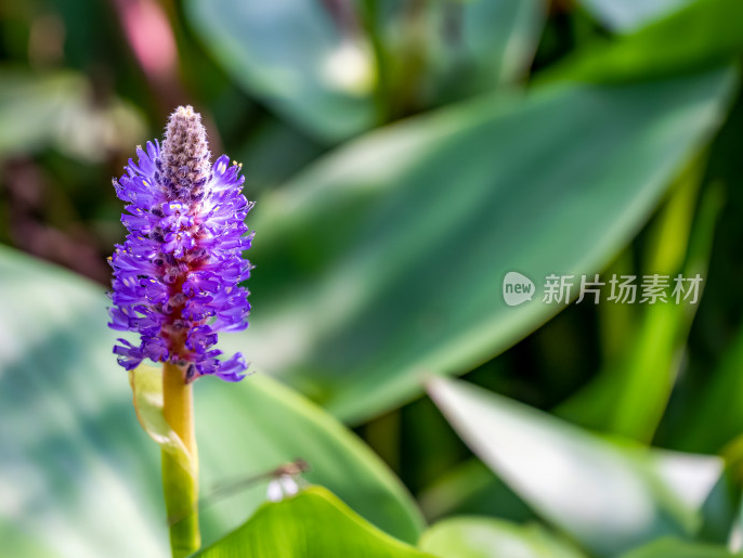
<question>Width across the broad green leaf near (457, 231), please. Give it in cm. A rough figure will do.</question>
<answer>9 centimeters</answer>
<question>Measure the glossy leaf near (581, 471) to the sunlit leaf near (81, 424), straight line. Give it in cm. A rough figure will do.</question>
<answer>15 centimeters</answer>
